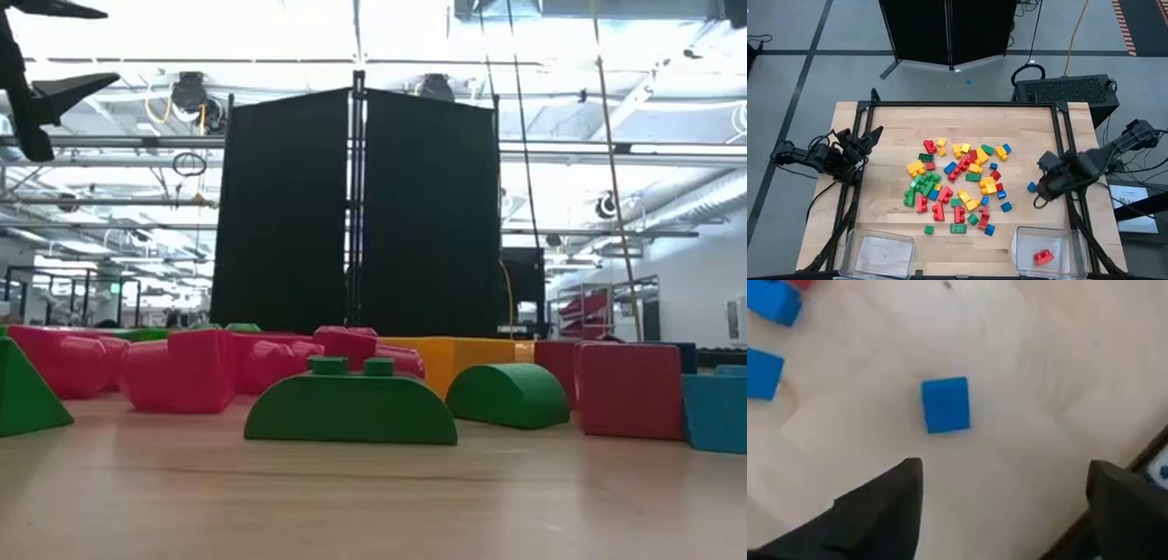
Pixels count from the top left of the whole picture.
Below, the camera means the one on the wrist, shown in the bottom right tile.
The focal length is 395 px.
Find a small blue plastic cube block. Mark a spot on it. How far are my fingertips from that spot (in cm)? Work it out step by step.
Where the fingertips would meet: at (1010, 471), depth ≈ 10.9 cm
Small blue plastic cube block: at (945, 405), depth ≈ 28.0 cm
Ahead = object depth − fingertip depth = 28.0 − 10.9 = 17.1 cm
Right of the fingertips ≈ -2.9 cm
Down from the fingertips ≈ -1.8 cm
Total distance = √(ahead² + right² + down²) = √(17.1² + (-2.9)² + (-1.8)²) = 17.4 cm
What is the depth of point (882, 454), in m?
0.294
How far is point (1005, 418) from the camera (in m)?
0.304
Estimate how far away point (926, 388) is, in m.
0.277
